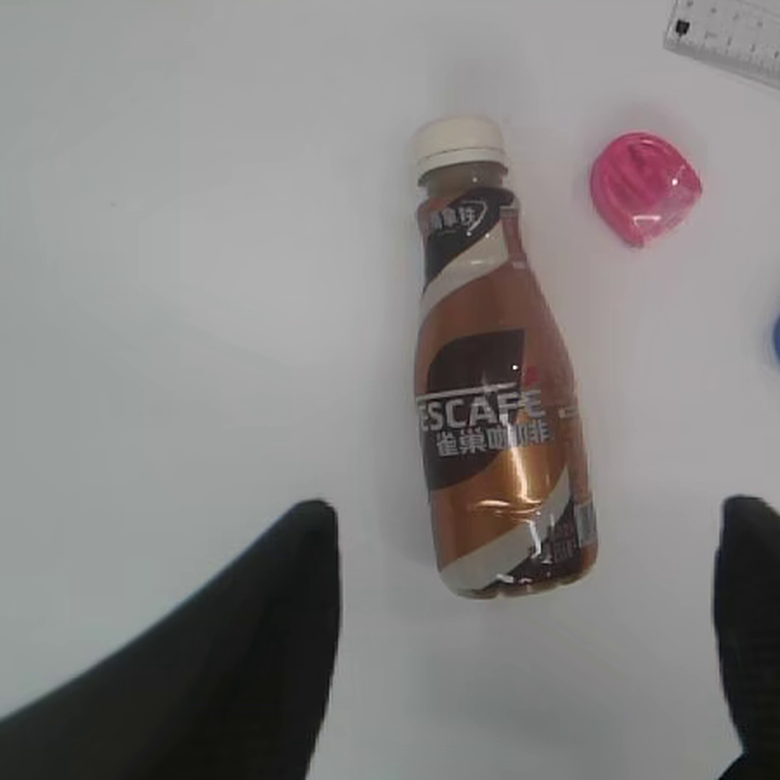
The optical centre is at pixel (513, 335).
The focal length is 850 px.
What is the 3D position of the bottle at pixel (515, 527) relative to the camera, given as x, y, z in centimetres with axes x right, y down, z forward?
0.1, 6.2, 27.6
Output the position of the pink sharpener relative to the camera: x, y, z in centimetres, axes x right, y down, z forward.
5.1, -5.7, 33.2
